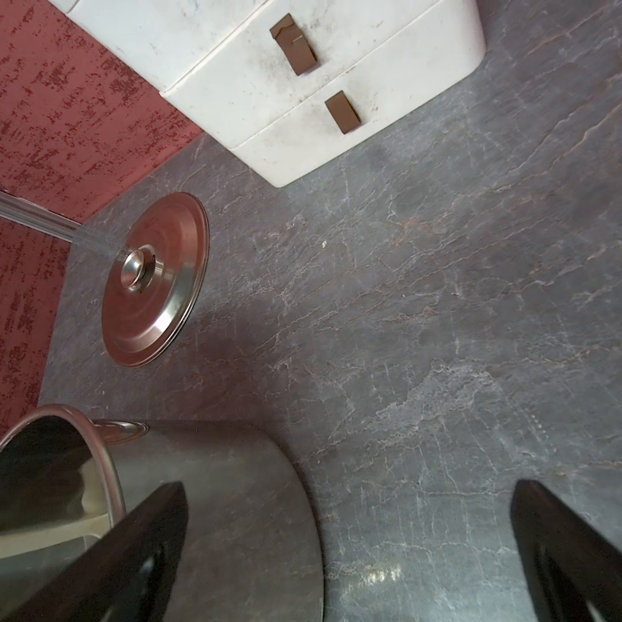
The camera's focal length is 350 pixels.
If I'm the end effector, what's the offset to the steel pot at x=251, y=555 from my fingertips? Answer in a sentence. It's 2.4 inches left, 5.9 inches down and 2.8 inches forward.
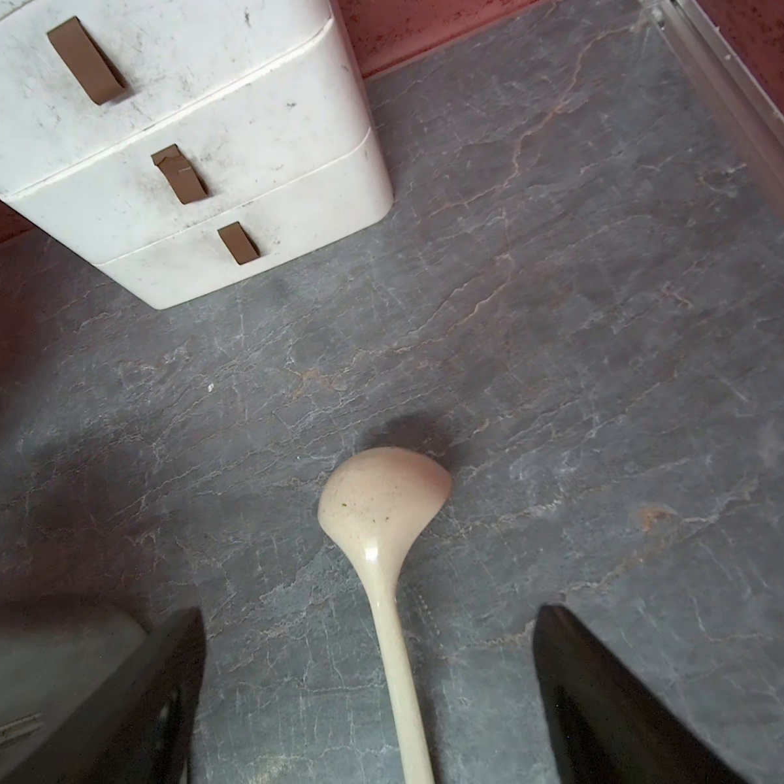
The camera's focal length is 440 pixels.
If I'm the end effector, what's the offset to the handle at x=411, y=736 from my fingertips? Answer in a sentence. It's 1.0 inches right, 7.4 inches down and 3.0 inches forward.
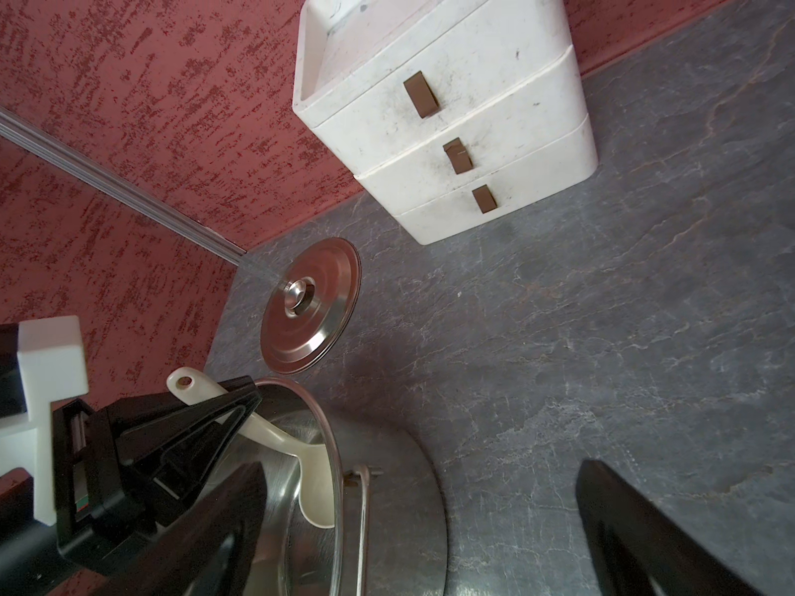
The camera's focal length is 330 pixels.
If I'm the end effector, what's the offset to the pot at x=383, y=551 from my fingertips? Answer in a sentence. It's 1.0 inches left, 7.7 inches down and 3.3 inches forward.
